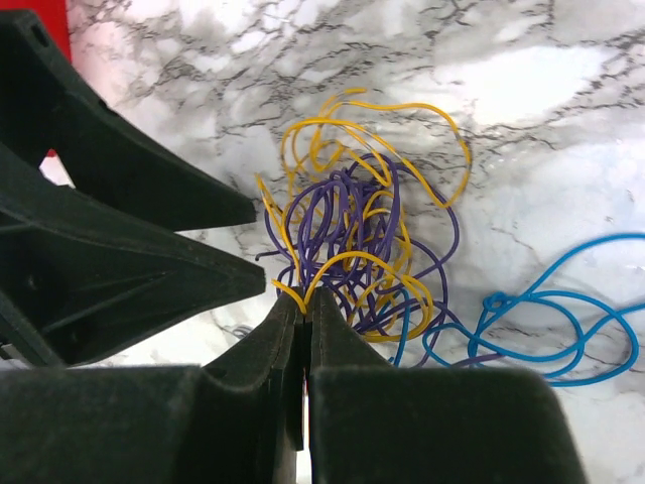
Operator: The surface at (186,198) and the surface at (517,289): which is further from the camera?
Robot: the surface at (186,198)
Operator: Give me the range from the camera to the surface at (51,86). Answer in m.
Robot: 0.146 m
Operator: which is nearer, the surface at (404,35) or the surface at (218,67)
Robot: the surface at (404,35)
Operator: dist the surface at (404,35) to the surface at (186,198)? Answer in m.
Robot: 0.120 m
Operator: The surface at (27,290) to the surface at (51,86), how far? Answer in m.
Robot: 0.077 m
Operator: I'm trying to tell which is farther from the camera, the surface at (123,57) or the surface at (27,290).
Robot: the surface at (123,57)
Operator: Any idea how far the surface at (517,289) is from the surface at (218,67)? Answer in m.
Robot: 0.190 m
